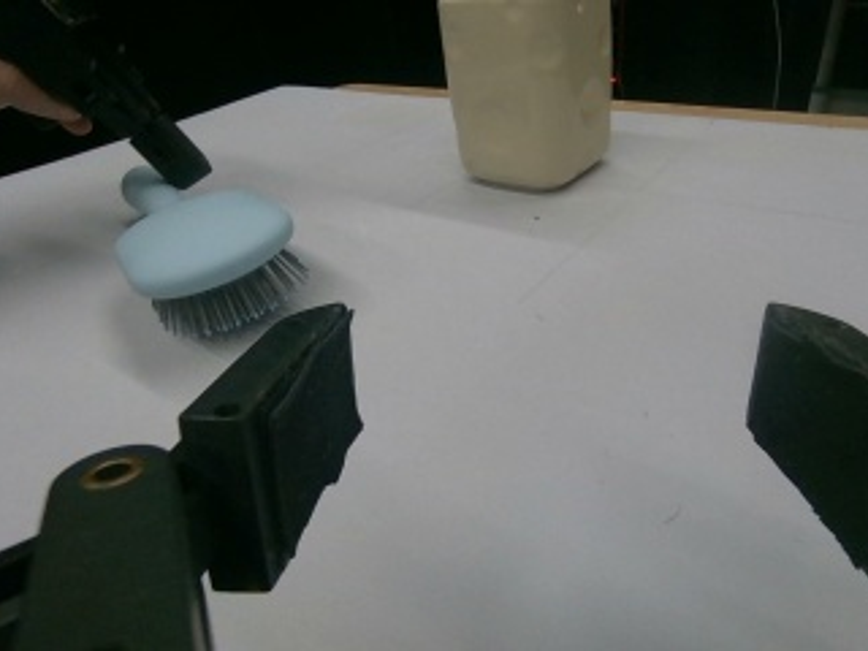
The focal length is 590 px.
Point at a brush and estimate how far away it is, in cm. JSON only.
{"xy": [204, 261], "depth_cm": 23.7}
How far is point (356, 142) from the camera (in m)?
0.483
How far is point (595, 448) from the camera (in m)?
0.188
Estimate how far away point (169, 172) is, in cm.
34.2
